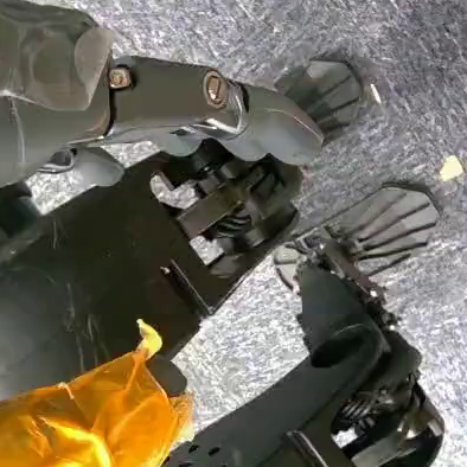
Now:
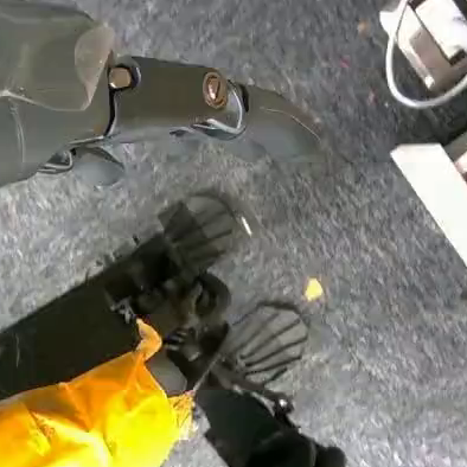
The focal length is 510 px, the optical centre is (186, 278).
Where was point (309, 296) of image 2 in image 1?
[445, 176]
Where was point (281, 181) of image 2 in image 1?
[423, 38]
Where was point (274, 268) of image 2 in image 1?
[405, 143]
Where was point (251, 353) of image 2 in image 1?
[371, 236]
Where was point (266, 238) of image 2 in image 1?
[398, 108]
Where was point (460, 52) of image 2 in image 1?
out of view
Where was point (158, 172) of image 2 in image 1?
[278, 33]
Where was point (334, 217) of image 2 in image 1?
out of view
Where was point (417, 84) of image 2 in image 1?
out of view
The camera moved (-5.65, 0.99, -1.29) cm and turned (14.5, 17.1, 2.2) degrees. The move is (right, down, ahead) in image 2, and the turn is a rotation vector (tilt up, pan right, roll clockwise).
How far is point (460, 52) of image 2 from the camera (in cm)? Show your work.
Match in image 1: out of view, so can't triangulate
Depth ≈ 61.5 cm
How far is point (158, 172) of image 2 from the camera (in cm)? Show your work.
Match in image 1: (278, 33)
Lens distortion: small
Corrected for the turn = (278, 33) rotated by (-14.5, -17.1, -2.2) degrees = (116, 179)
Disparity in x = 116 − 158 = -42 px
Pixels from centre = 116 − 186 = -70 px
Depth = (focal length × move right − pixels from centre × move ahead) / disparity = (510 × (-5.65) − (-70) × (-1.29)) / (-42) = (-2881.5 − 90.3) / (-42) = -2971.8 / (-42) = 70.8 cm
